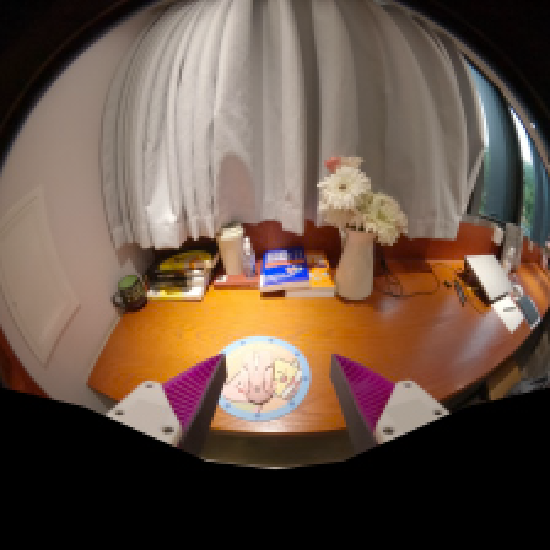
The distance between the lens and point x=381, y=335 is 19.2 inches.
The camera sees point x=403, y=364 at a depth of 15.9 inches.
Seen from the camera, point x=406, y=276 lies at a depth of 27.2 inches.
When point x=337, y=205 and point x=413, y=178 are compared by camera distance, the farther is point x=413, y=178.
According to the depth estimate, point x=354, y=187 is 16.2 inches from the camera.
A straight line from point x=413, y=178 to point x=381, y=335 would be 18.1 inches long.
